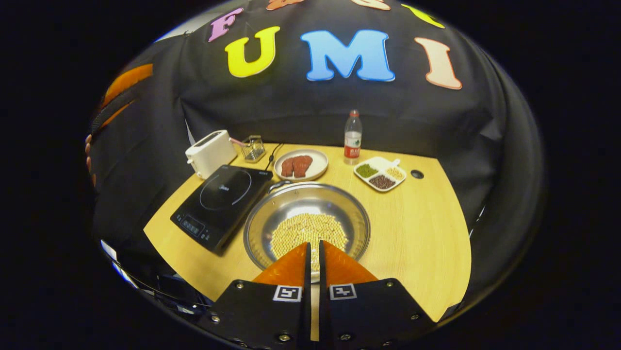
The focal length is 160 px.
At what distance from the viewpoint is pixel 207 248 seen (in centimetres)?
26.9

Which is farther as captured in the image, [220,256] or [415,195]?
[415,195]

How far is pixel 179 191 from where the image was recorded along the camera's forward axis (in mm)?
537

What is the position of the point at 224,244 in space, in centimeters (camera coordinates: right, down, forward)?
(-23.4, 19.9, 33.8)

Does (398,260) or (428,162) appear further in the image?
(428,162)

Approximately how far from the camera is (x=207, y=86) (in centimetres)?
53.2

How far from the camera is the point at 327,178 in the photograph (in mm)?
546

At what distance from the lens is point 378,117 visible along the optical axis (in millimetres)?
539

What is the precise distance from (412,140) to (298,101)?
0.522 metres

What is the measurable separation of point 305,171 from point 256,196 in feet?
0.719

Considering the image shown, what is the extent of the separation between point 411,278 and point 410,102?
64.2 cm

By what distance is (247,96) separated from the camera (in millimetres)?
594

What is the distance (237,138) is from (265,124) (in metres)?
0.203

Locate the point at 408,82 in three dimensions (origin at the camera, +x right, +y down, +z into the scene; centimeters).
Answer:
(36.1, -40.5, 38.6)

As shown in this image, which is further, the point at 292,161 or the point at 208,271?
the point at 292,161

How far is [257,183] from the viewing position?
45.8 centimetres

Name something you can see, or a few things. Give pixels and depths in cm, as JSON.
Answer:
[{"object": "table", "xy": [412, 229], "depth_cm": 33.2}]

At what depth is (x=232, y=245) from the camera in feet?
1.106
